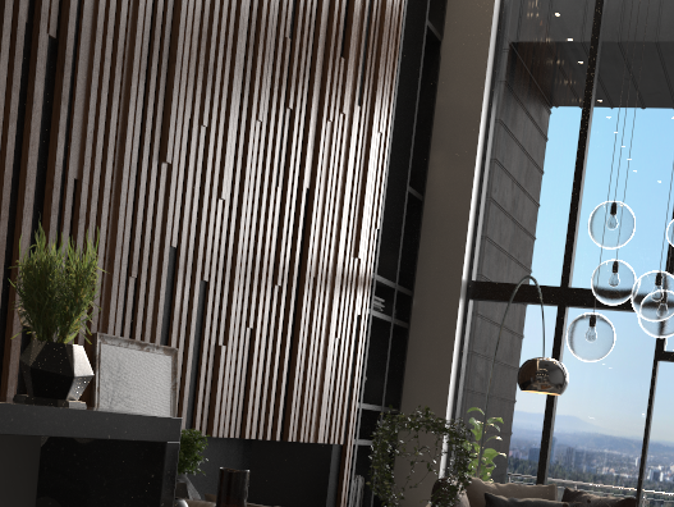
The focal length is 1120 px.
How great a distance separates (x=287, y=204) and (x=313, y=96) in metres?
0.74

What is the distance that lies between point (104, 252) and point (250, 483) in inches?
115

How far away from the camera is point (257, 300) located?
6802 mm

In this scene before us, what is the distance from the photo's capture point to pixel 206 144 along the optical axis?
6.21m

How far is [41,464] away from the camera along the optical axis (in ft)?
7.64

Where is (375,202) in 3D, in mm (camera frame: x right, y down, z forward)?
(286, -354, 8488)

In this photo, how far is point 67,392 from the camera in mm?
2156

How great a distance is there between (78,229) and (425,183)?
524 centimetres

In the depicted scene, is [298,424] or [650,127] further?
[650,127]

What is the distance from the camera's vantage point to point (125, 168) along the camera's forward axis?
548 cm

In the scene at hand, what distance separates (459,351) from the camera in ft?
32.2

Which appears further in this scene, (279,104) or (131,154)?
(279,104)

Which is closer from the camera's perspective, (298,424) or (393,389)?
(298,424)

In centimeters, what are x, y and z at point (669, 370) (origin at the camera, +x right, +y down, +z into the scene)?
(783, 268, 2609)

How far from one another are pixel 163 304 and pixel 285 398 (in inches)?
66.1

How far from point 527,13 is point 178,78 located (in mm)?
5160

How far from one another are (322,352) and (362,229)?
1.00 meters

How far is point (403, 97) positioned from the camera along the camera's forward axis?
9.74 m

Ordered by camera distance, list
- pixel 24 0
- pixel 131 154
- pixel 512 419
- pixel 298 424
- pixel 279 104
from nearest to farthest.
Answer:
1. pixel 24 0
2. pixel 131 154
3. pixel 279 104
4. pixel 298 424
5. pixel 512 419

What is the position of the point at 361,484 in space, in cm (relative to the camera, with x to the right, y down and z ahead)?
(19, 190, 920)

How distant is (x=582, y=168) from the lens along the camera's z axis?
31.9ft

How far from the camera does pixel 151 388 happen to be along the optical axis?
5.66 m

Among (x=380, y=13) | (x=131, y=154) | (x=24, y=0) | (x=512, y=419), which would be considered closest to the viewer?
(x=24, y=0)
